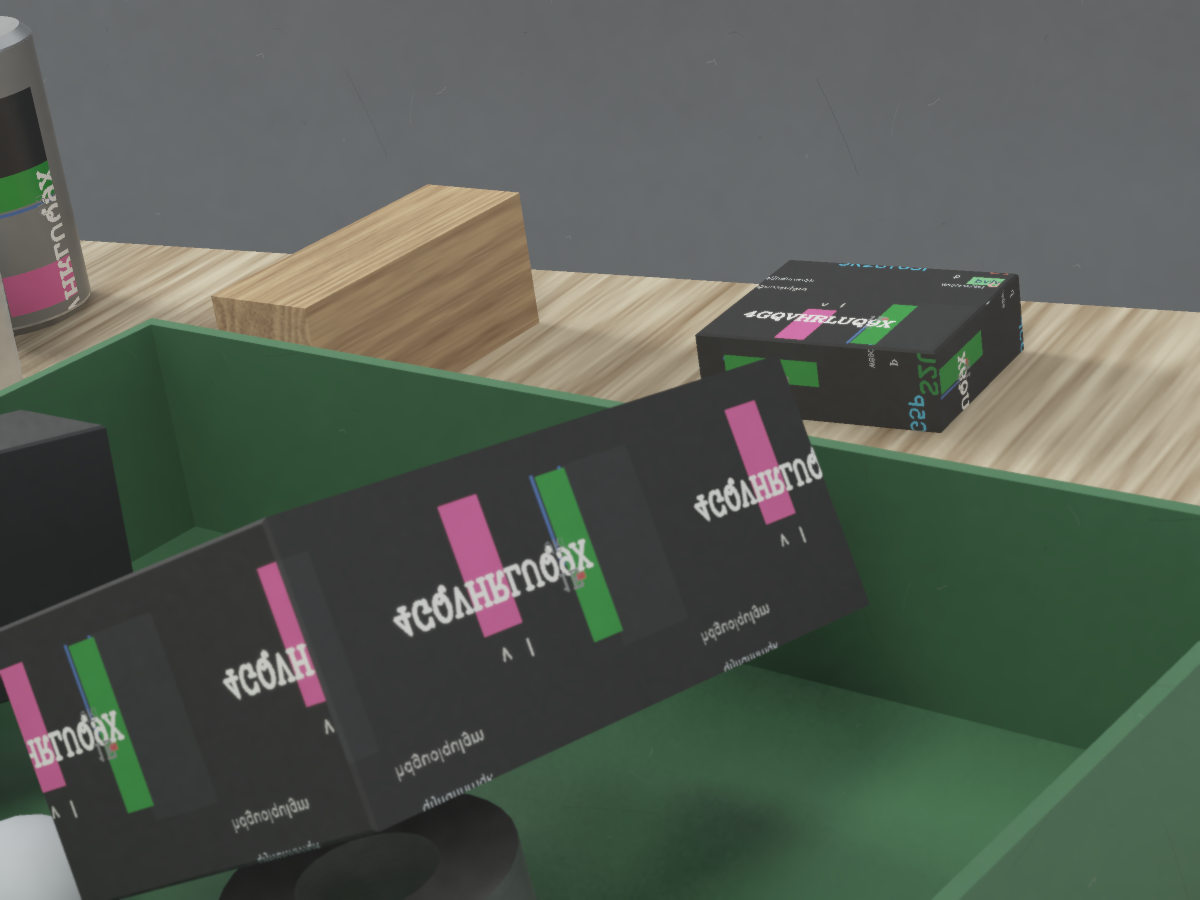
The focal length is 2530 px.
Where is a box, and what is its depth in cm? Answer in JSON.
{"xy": [873, 339], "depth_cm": 83.7}
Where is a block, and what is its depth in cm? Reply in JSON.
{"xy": [400, 283], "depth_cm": 90.9}
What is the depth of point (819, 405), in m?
0.851
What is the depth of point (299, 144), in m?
1.342
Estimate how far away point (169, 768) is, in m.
0.510
